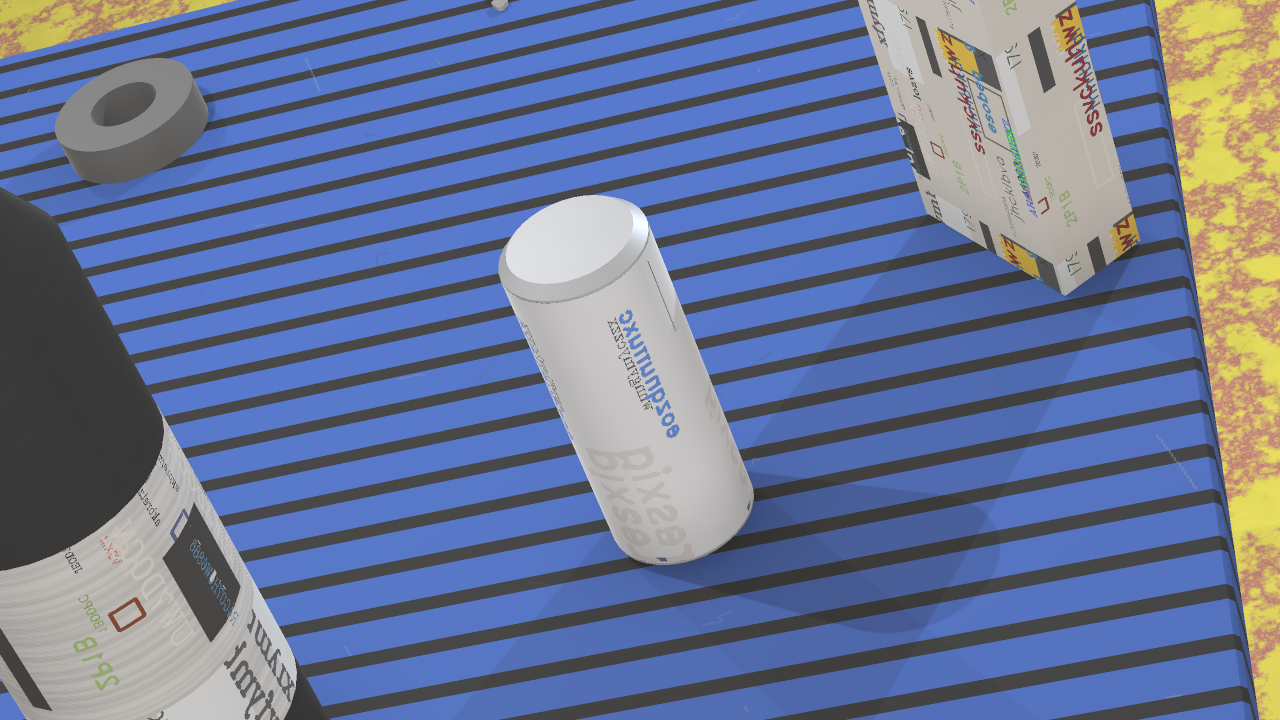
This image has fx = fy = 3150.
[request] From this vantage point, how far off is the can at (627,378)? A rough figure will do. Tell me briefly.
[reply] I'd say 1059 millimeters.
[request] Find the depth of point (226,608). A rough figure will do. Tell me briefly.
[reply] Its depth is about 1031 millimeters.
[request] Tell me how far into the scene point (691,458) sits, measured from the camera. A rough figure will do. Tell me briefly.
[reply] Somewhere near 1088 millimeters.
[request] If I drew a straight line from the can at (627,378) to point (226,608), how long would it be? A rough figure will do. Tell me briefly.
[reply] It's about 153 millimeters.
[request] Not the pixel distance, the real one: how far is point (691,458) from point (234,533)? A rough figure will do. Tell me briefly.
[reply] It's about 214 millimeters.
